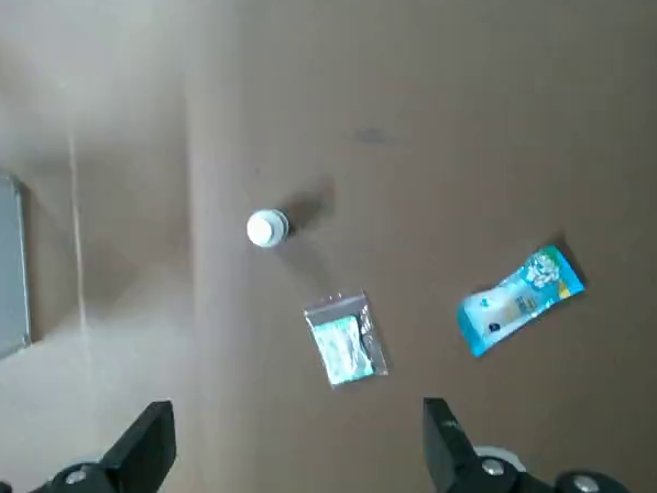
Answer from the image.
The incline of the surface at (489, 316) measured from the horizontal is 3 deg.
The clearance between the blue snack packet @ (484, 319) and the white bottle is 10.1 inches.
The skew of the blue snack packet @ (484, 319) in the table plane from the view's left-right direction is 35 deg.
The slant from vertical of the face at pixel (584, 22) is 90 deg.
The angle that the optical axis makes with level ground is 84 deg.
